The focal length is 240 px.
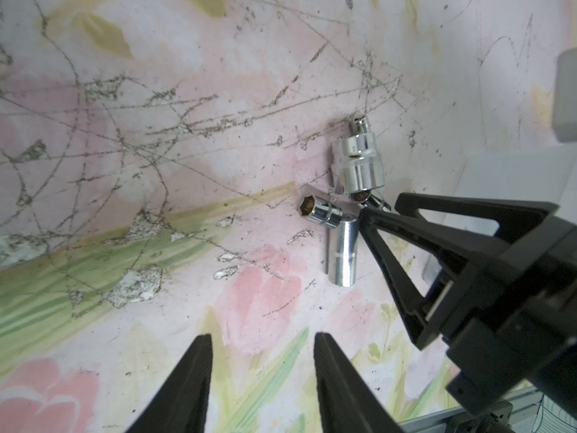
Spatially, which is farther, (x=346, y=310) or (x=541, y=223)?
(x=346, y=310)

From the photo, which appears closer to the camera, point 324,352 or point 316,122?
point 324,352

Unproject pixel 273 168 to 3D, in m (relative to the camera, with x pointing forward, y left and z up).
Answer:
(0.152, 0.010, 0.028)

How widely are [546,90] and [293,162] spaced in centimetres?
37.0

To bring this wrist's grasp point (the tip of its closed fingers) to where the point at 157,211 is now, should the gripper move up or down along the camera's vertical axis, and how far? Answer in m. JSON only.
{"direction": "up", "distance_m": 0.051}

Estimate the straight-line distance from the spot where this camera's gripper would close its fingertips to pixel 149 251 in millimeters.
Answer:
76

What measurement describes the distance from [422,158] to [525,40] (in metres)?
0.192

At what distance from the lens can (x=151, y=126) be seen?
11.2 cm

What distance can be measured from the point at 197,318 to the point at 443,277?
13.6cm

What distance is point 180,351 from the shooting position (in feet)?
0.463

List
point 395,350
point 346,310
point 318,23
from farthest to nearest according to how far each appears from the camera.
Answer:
point 395,350
point 346,310
point 318,23

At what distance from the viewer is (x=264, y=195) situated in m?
0.152

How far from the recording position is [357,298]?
0.716 ft

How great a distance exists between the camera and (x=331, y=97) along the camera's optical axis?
0.165 m

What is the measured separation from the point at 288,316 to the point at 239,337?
38 mm

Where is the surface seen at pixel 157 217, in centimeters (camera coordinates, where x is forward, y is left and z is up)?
(12.1, 7.0, 0.0)

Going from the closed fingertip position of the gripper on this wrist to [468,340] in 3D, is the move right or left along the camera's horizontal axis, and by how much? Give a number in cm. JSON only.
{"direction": "right", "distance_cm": 8.5}

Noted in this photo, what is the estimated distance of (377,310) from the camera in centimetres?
23.6

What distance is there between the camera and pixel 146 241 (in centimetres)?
12.0

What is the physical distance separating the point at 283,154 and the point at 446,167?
0.182 m

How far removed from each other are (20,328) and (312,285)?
0.166 m

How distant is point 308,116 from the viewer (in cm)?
15.9

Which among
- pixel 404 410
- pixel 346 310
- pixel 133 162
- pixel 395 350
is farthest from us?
pixel 404 410

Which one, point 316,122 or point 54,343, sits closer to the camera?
point 54,343

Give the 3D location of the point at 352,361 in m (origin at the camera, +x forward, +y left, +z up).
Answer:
(0.230, -0.056, -0.123)

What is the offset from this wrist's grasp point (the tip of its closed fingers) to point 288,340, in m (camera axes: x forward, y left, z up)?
(0.090, -0.009, -0.038)

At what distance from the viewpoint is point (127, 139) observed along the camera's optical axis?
108 mm
